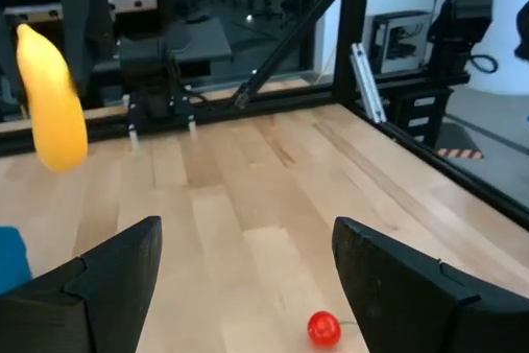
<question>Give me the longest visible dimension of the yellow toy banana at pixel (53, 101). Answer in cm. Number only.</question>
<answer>8.3</answer>
